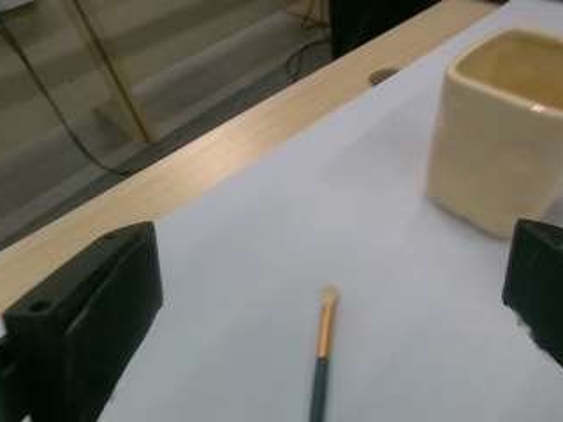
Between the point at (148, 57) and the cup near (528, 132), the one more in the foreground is the cup near (528, 132).
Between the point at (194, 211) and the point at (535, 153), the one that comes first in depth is the point at (535, 153).
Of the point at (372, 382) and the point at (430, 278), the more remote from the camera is the point at (430, 278).
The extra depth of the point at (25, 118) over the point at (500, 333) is ninety-two centimetres.
